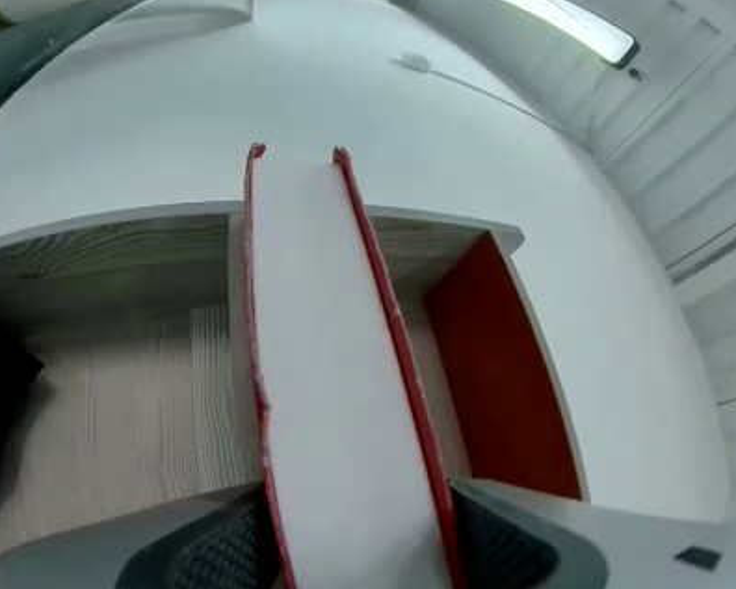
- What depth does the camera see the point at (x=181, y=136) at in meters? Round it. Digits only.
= 0.41
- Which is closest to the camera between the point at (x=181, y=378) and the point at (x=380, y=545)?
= point at (x=380, y=545)
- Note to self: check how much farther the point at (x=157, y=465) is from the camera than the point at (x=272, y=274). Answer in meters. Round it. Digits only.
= 0.08
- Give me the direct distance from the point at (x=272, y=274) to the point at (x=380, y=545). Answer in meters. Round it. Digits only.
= 0.10
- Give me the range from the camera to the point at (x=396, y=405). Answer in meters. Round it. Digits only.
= 0.09
